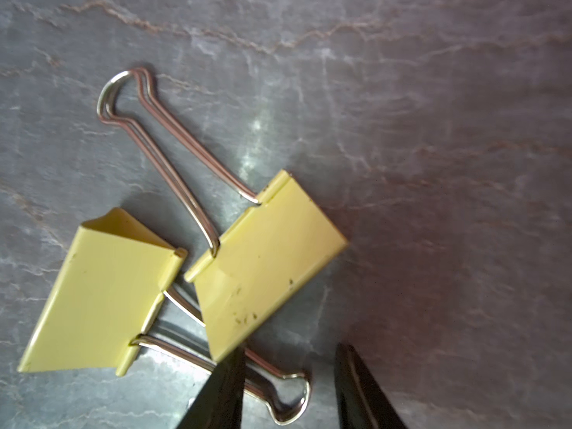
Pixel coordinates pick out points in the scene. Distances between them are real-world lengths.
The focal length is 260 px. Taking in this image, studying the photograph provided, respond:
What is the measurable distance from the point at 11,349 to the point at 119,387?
0.050 metres

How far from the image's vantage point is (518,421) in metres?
0.093

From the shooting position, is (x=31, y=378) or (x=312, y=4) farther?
(x=31, y=378)

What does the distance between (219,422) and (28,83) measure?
13.1 cm

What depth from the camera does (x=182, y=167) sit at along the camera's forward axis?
9.7 cm

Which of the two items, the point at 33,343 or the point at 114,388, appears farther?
the point at 114,388

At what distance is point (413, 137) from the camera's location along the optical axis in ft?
0.292

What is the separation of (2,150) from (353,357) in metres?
0.153

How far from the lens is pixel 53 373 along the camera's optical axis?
110mm

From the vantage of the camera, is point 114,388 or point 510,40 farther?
point 114,388

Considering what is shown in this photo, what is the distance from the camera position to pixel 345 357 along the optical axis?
0.087 m

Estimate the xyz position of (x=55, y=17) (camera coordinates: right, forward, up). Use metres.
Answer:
(-0.086, 0.097, 0.068)

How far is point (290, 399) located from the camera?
101 millimetres

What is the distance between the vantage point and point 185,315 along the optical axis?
103 mm

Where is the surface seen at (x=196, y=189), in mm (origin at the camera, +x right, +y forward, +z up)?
(-33, 98, 9)

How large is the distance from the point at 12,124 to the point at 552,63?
0.636 ft

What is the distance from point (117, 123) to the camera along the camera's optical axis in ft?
0.322

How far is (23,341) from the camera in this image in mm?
110

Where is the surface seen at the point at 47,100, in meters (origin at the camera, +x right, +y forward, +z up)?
(-0.091, 0.100, 0.041)

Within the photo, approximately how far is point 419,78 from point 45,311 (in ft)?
0.469

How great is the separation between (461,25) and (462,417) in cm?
12.8
